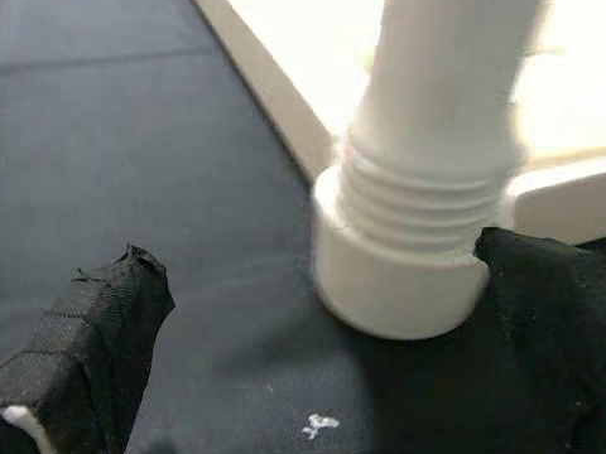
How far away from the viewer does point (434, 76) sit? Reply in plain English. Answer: Roughly 9.6 centimetres from the viewpoint.
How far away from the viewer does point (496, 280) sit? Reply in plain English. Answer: Roughly 10.1 centimetres from the viewpoint.
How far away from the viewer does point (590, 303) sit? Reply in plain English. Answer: Roughly 7.4 centimetres from the viewpoint.
